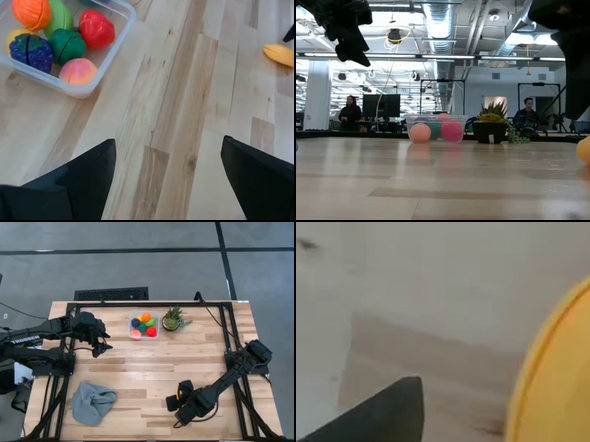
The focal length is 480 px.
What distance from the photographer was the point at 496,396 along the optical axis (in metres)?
0.155

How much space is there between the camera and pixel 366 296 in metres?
0.170

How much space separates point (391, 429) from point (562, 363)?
0.164 feet

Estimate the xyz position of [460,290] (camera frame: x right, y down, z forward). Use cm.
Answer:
(0.6, -1.3, 15.6)

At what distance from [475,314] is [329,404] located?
6.5 cm

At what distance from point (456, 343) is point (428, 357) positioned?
0.036 feet

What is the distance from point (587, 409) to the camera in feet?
0.379

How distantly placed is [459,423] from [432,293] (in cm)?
4.4

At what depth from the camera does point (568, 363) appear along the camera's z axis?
11.6 cm

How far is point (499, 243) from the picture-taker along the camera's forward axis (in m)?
0.149

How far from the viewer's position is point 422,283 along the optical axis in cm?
16.1

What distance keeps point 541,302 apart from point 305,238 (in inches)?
3.48

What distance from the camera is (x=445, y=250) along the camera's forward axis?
0.514ft

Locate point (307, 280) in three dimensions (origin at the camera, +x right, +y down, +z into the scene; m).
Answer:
(-0.048, -0.019, 0.178)

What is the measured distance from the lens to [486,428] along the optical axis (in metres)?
0.157

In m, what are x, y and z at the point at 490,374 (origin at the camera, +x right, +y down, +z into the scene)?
(0.016, 0.014, 0.155)

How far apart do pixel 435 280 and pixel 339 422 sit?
8.2 cm

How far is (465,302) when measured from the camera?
156mm
